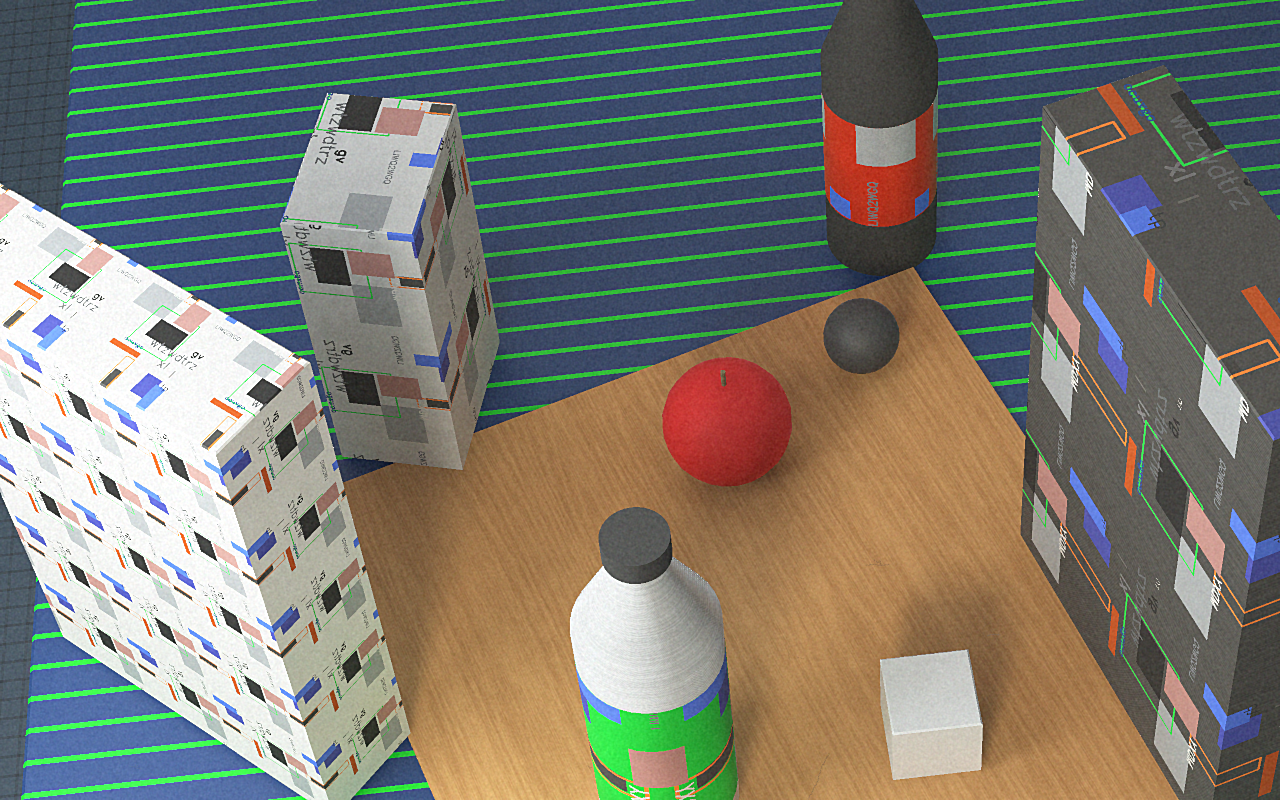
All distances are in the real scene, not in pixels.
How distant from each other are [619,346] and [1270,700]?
438mm

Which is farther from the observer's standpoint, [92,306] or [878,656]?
[878,656]

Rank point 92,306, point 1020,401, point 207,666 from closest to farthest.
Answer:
point 92,306 < point 207,666 < point 1020,401

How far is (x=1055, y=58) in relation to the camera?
1.59 m

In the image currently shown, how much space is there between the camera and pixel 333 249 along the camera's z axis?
131.0cm

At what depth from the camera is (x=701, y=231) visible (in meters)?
1.53

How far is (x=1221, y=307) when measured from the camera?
1.07 meters

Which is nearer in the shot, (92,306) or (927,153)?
(92,306)

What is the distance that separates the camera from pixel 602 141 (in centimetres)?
157.5

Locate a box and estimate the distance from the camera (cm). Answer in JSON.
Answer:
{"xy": [393, 278], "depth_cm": 131.8}

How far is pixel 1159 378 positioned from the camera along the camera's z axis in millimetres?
1120

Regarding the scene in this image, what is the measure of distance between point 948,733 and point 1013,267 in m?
0.32

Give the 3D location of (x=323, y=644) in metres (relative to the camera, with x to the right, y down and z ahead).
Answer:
(-0.141, 0.109, 1.226)

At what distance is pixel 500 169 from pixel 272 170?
132mm

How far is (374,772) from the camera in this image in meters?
1.32

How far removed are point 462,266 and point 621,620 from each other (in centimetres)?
29.2

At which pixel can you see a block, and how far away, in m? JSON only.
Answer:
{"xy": [931, 714], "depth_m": 1.272}

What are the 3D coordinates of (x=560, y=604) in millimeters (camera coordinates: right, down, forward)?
(-40, 102, 1377)

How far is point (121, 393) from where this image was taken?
3.641ft
